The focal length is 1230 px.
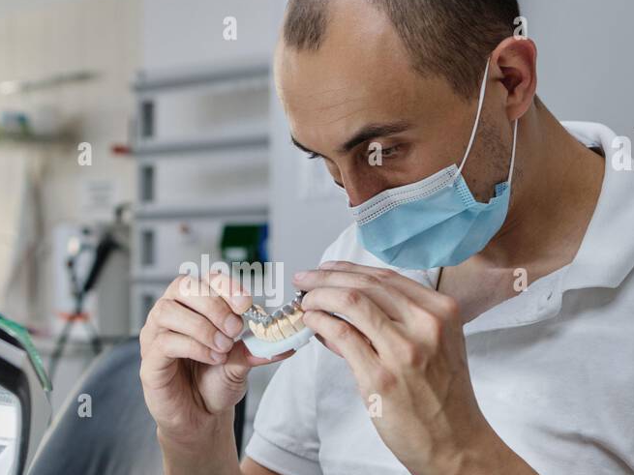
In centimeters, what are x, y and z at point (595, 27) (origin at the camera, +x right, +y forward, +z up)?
(53, 242, 40)

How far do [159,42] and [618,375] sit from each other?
3.03 metres

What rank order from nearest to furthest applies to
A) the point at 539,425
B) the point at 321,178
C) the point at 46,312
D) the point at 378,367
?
the point at 378,367 < the point at 539,425 < the point at 321,178 < the point at 46,312

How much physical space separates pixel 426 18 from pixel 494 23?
94 mm

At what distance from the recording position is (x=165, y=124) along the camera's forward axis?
4.18m

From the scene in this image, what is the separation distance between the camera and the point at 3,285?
5384 mm

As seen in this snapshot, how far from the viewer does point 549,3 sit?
2483 mm

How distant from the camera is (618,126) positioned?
7.82ft

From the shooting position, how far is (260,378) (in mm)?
2653

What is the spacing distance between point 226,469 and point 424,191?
0.38m

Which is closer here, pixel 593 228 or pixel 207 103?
pixel 593 228

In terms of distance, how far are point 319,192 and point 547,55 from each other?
551mm

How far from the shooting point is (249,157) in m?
3.93

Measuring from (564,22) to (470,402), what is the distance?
4.98ft

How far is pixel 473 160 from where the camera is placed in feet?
4.36

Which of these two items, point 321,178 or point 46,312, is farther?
point 46,312

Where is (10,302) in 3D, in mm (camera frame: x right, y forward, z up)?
(-1350, 5342, -283)

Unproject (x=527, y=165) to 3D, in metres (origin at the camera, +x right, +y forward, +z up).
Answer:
(0.23, 1.37, 0.08)

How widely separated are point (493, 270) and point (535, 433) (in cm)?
22

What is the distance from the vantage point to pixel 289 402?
60.6 inches

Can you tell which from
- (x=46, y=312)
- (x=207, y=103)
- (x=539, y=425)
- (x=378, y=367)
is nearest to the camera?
(x=378, y=367)

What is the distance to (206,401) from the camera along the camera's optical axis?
131cm

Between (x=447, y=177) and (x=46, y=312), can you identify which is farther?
(x=46, y=312)
